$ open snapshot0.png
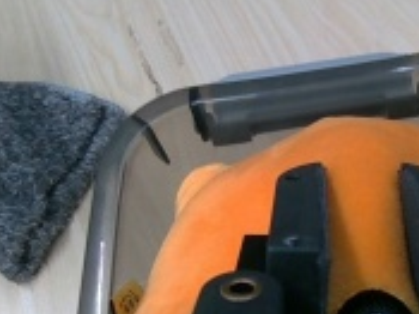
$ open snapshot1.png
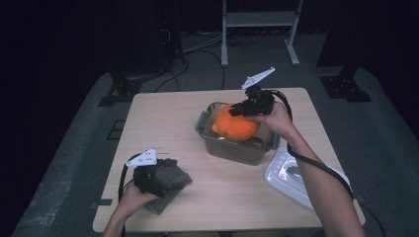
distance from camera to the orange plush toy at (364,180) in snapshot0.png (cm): 10
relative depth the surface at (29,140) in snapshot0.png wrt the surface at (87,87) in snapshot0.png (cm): -6
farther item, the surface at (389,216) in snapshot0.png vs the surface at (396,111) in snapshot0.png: surface at (396,111) in snapshot0.png
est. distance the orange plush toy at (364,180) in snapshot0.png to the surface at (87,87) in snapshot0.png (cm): 33
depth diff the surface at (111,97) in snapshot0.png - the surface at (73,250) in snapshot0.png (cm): 7
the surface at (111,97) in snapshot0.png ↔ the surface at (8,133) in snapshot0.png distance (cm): 8
